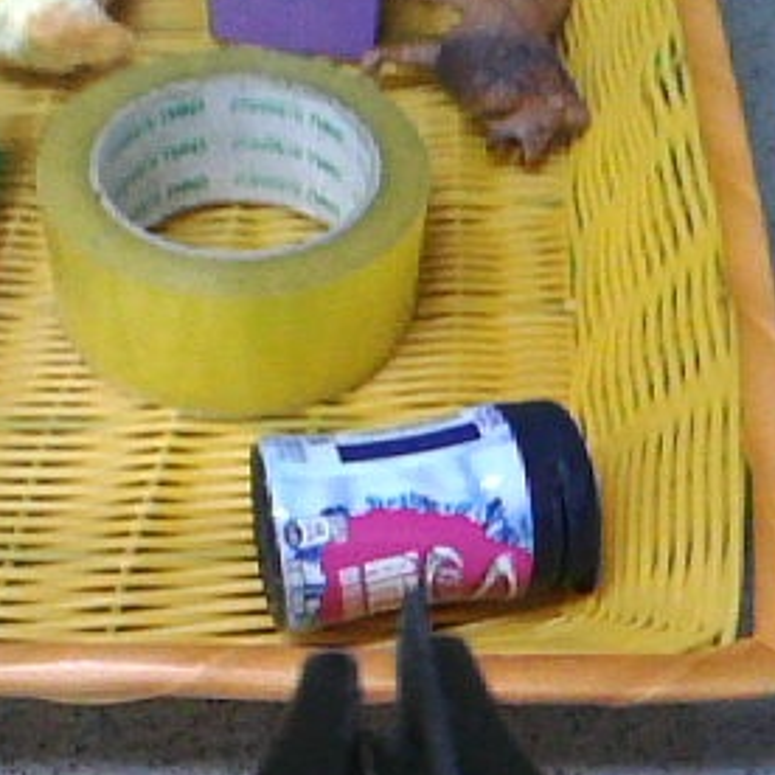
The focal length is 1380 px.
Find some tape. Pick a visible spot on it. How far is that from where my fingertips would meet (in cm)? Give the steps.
Where the fingertips would meet: pixel (400, 754), depth ≈ 11.7 cm
Tape: pixel (209, 329), depth ≈ 36.0 cm
Forward = object depth - fingertip depth = 36.0 - 11.7 = 24.3 cm
Right of the fingertips ≈ -4.4 cm
Down from the fingertips ≈ -4.4 cm
Straight-line distance = √(forward² + right² + down²) = √(24.3² + (-4.4)² + (-4.4)²) = 25.1 cm
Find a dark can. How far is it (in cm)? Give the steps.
Position in the image: (470, 506)
Opposite edges: (414, 425), (438, 601)
Span in pixels = √((438 - 414)² + (601 - 425)²) = 178 px
Real span ≈ 4.1 cm
Depth = focal length × real span / span in pixels = 1380 × 4.1 / 178 = 31.8 cm
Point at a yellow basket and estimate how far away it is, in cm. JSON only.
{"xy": [57, 540], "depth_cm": 36.0}
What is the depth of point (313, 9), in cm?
47.2
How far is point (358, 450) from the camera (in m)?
0.322
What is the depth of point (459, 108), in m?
0.472
